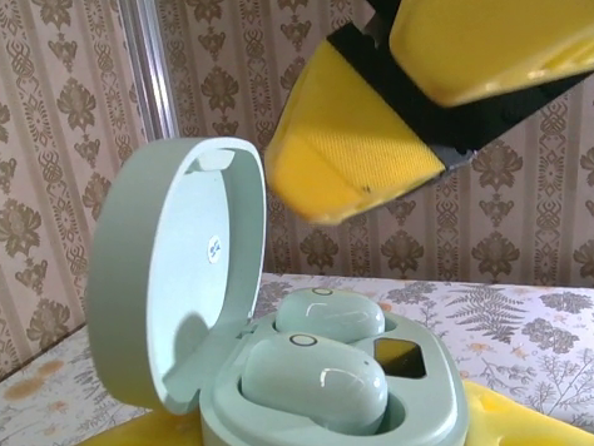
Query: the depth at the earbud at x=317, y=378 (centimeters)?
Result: 7
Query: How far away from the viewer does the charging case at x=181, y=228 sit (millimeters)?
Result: 76
